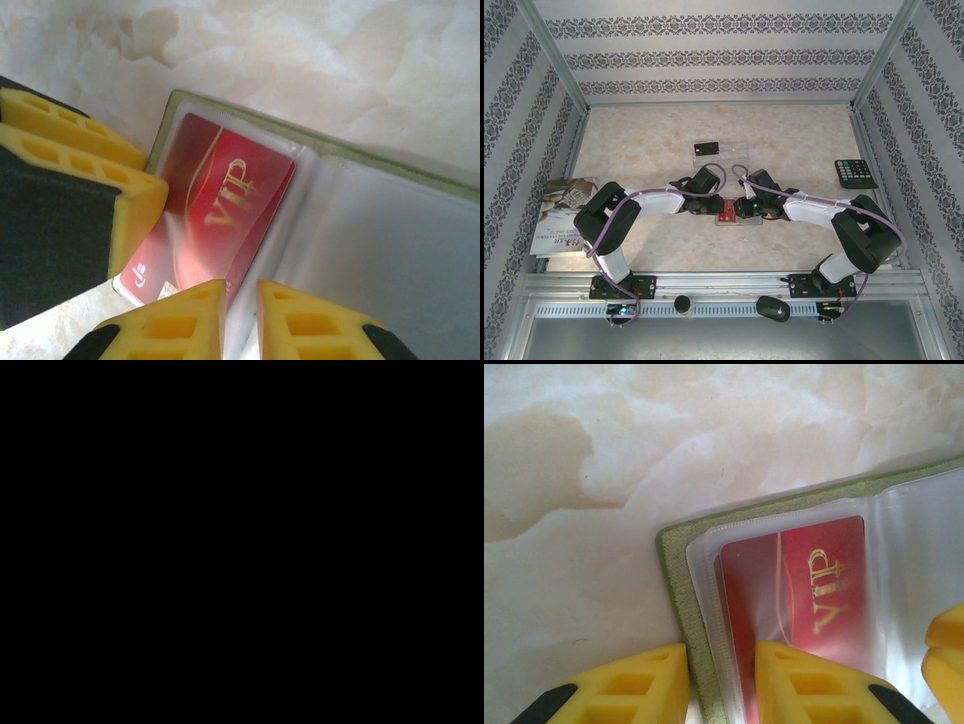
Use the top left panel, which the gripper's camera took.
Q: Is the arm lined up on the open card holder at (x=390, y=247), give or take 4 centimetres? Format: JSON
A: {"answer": false}
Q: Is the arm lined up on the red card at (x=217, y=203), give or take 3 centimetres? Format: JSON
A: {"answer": true}
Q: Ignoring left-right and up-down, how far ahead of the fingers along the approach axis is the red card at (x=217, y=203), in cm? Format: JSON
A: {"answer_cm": 4}
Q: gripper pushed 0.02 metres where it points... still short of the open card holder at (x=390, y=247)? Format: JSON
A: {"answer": false}
